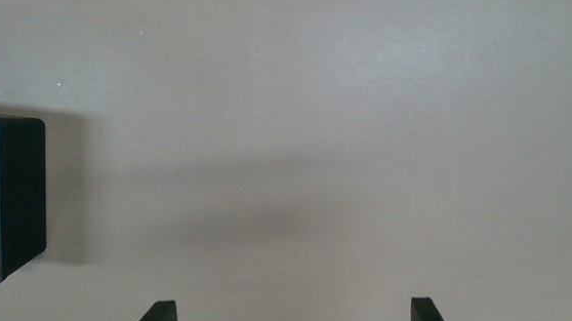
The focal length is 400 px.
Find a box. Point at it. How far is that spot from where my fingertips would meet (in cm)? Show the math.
Where the fingertips would meet: pixel (295, 306), depth ≈ 16.4 cm
Box: pixel (16, 197), depth ≈ 56.6 cm
Forward = object depth − fingertip depth = 56.6 − 16.4 = 40.2 cm
Right of the fingertips ≈ -42.8 cm
Down from the fingertips ≈ -0.8 cm
Distance = √(forward² + right² + down²) = √(40.2² + (-42.8)² + (-0.8)²) = 58.7 cm
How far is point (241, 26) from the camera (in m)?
0.595
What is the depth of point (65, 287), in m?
0.668
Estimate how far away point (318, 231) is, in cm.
63.9
